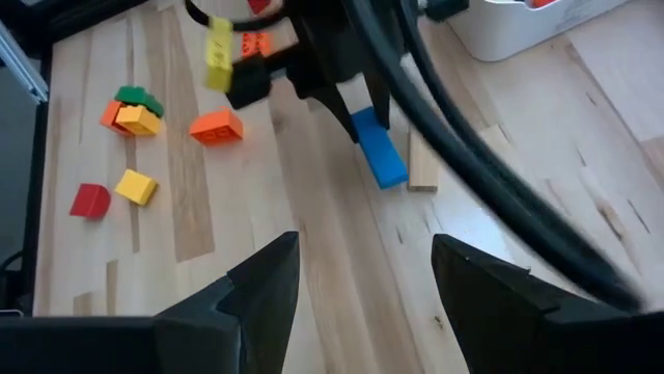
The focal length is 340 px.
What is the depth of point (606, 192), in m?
0.274
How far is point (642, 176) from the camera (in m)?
0.272
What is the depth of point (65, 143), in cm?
45.0
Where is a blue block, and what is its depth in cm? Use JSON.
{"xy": [378, 154], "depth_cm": 28.7}
